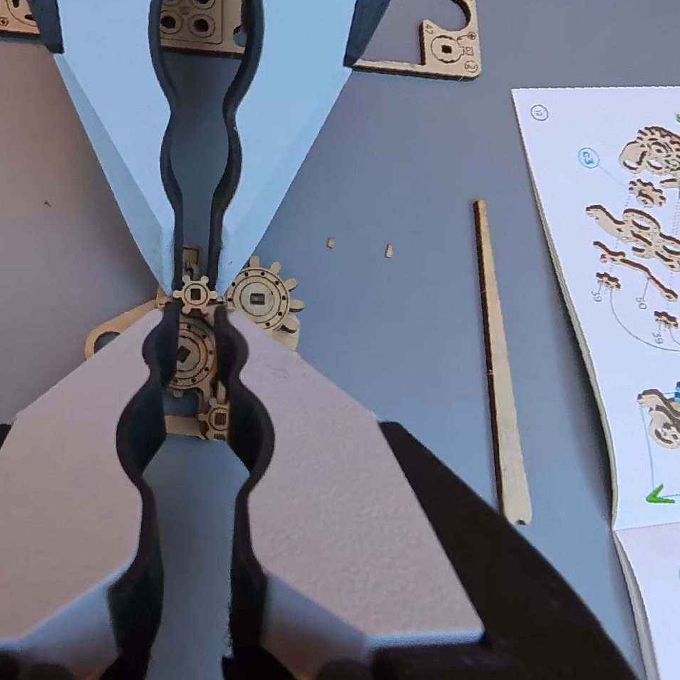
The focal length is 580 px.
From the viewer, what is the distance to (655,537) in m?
0.20

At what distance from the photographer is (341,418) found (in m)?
0.10

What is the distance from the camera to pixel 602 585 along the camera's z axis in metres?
0.20

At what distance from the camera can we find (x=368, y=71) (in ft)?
0.70

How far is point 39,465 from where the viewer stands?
0.08 metres

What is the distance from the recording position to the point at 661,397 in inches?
8.33

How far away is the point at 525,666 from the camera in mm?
66
